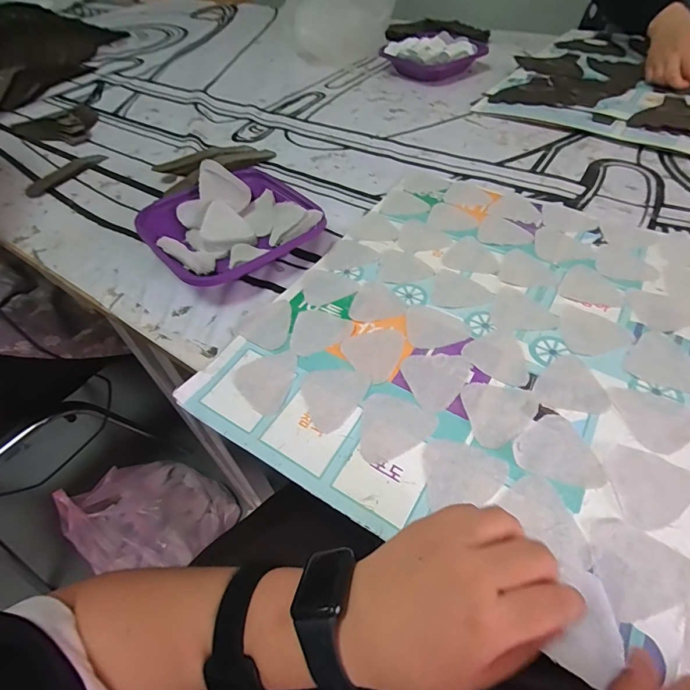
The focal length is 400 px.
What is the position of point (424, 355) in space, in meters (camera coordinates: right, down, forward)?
(0.074, 0.010, 0.371)

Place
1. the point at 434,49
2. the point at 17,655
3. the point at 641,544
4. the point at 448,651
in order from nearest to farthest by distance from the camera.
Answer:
the point at 448,651, the point at 17,655, the point at 641,544, the point at 434,49

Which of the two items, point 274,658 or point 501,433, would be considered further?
point 501,433

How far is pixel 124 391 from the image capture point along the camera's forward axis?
0.898 metres

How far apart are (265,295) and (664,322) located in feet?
1.306

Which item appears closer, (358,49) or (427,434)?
(427,434)

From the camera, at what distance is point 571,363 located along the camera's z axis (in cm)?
35.7

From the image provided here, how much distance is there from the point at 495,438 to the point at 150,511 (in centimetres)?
78.9

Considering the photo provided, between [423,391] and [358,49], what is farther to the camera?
[358,49]

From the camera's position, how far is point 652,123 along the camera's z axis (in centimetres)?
60.8

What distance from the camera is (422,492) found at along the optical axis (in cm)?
29.2

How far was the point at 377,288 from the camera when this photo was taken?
0.433 meters

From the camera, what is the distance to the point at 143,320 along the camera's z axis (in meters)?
0.421

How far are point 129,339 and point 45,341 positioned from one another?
325 mm

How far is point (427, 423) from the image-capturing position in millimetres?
326

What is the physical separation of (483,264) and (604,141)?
0.361 m

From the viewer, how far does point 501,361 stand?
357 millimetres

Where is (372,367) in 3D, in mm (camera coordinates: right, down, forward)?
(25, 20, 362)

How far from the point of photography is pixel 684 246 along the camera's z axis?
1.473ft

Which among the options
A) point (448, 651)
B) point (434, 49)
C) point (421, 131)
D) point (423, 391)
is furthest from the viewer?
point (434, 49)

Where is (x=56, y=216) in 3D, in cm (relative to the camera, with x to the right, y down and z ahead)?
(-41.7, -18.5, 57.4)

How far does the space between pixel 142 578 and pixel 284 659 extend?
0.400ft

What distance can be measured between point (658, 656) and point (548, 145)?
0.638m
